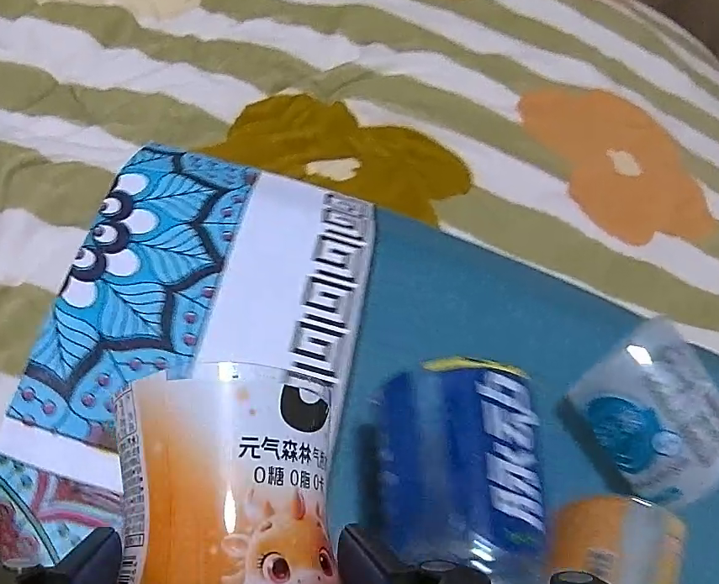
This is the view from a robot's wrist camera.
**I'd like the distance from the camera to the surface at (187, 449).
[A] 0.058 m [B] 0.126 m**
[B]

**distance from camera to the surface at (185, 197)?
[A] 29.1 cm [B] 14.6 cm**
[A]

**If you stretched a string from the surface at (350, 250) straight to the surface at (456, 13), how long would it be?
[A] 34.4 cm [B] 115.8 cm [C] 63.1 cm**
[C]

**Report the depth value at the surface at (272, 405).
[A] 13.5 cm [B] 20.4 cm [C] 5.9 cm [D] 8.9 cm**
[A]

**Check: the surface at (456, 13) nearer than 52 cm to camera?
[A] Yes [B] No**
[B]

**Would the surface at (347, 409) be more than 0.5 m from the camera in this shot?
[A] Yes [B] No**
[B]

